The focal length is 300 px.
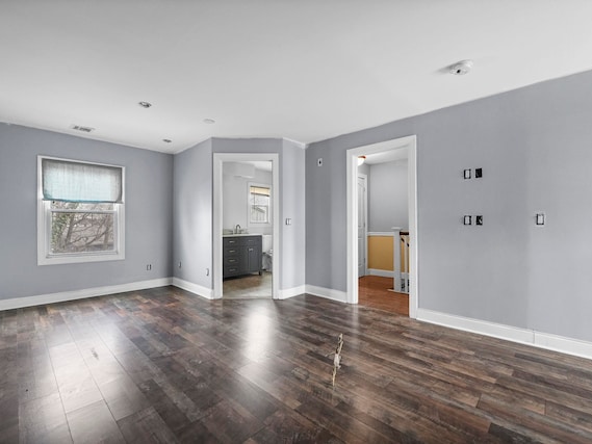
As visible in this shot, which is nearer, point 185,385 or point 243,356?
point 185,385

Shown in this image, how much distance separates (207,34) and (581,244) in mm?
3543

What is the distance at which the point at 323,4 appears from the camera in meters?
1.81

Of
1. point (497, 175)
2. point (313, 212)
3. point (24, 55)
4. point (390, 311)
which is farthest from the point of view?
point (313, 212)

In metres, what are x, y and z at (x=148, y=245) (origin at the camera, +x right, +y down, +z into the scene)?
(-2.70, 0.44, 5.43)

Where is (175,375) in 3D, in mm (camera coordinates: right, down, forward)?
(-932, 1191, 2297)

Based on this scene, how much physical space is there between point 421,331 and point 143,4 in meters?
3.68

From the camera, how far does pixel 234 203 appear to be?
7.10m

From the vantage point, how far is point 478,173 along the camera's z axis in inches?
124

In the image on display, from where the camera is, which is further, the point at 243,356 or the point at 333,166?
the point at 333,166

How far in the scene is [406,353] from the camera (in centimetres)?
266

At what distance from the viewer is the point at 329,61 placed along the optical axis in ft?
8.04

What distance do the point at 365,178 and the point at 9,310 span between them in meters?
6.55

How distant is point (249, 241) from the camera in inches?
257

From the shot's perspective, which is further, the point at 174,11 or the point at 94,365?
the point at 94,365

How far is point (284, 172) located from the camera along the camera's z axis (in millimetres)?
4671

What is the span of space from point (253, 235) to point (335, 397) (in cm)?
483

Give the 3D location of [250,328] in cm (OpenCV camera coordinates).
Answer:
(-51, 119, 332)

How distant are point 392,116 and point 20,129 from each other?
16.6 ft

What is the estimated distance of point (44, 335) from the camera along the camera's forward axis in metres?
3.16

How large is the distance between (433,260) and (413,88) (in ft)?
6.29

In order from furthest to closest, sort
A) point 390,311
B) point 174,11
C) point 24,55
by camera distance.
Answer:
point 390,311 > point 24,55 > point 174,11

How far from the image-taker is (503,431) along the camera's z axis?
166 cm
